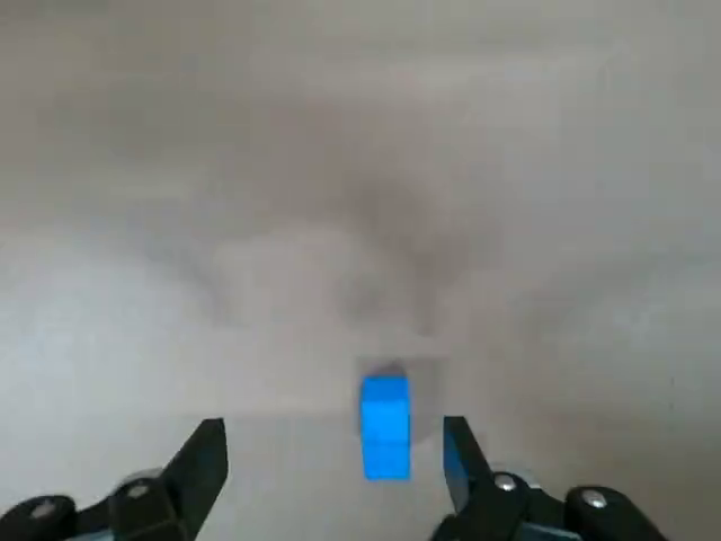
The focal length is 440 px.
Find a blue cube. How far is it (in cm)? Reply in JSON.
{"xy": [386, 427], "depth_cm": 17.0}
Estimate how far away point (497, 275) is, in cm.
17.5
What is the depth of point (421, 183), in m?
0.166
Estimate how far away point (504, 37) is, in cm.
15.0
